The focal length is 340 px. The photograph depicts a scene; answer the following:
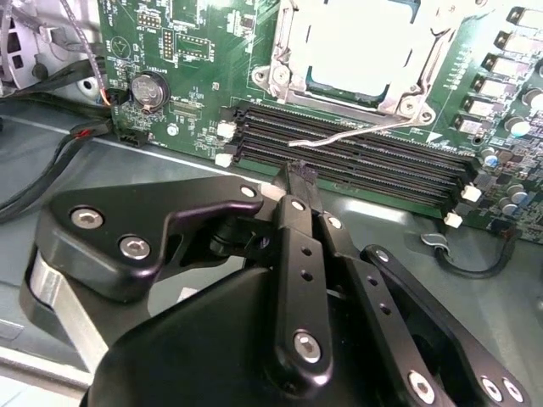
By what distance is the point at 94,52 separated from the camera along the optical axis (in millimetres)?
215

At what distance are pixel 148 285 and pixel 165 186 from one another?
3.4cm

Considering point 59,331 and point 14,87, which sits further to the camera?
point 14,87

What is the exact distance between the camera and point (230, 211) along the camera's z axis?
10.6cm

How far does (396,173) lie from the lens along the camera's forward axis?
7.98 inches

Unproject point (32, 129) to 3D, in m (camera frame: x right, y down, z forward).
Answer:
(-0.163, -0.049, 0.227)

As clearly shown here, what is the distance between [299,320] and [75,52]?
23.9 centimetres

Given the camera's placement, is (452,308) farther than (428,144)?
No

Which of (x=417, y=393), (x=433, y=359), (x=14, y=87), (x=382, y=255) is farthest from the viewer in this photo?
(x=14, y=87)

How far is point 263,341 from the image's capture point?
2.70 inches

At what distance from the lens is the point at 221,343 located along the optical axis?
6.5 cm

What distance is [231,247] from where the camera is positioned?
113 mm

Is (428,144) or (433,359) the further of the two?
(428,144)

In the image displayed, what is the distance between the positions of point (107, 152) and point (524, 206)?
0.266 meters

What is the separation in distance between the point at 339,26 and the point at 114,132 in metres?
0.162

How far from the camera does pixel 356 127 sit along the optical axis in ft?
0.637

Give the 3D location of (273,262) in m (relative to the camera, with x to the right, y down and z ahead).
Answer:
(0.001, 0.017, 0.094)

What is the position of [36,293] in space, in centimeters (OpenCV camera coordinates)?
(-5.3, 2.1, 7.5)

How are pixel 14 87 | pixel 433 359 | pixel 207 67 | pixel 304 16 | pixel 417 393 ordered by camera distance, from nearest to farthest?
pixel 417 393 < pixel 433 359 < pixel 304 16 < pixel 207 67 < pixel 14 87

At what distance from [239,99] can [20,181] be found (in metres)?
0.132

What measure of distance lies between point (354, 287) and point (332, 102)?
122mm

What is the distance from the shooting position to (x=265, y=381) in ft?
0.201

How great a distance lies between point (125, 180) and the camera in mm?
203
